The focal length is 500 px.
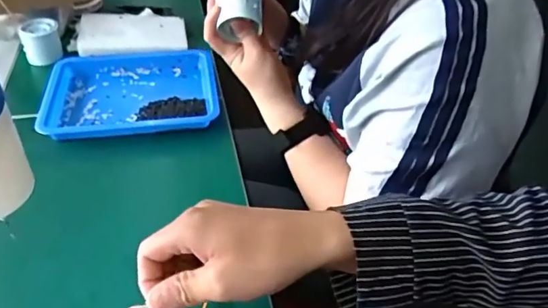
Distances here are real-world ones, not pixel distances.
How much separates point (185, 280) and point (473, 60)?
29.4 centimetres

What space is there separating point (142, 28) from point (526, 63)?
1.833ft

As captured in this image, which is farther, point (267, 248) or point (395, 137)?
point (395, 137)

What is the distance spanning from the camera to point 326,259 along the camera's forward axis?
1.129 feet

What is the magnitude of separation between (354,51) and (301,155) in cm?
13.1

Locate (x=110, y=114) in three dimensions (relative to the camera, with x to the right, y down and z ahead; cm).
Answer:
(-21.3, -5.1, 63.1)

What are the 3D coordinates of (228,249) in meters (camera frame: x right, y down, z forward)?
(-0.031, 0.064, 0.337)

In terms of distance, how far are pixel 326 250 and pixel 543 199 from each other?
187 millimetres

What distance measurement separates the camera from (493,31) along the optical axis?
1.424ft

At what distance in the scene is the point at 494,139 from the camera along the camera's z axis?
1.547 feet

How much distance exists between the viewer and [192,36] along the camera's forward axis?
80.4cm

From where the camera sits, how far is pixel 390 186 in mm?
489

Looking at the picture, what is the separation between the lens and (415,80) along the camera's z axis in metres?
0.44

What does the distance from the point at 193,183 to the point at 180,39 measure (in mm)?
285

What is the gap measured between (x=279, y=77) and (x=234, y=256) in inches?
11.34

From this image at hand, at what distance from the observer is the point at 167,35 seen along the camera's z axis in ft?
2.57

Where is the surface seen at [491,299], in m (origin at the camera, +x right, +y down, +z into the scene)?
(0.166, 0.111, 0.399)

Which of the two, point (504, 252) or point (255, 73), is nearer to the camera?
point (504, 252)

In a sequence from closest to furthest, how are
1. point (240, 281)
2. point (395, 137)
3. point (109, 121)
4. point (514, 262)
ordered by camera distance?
point (240, 281)
point (514, 262)
point (395, 137)
point (109, 121)

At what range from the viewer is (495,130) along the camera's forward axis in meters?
0.46

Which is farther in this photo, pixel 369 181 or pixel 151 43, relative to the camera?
pixel 151 43

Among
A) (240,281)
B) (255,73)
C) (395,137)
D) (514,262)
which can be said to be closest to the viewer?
(240,281)

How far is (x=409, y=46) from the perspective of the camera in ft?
1.41
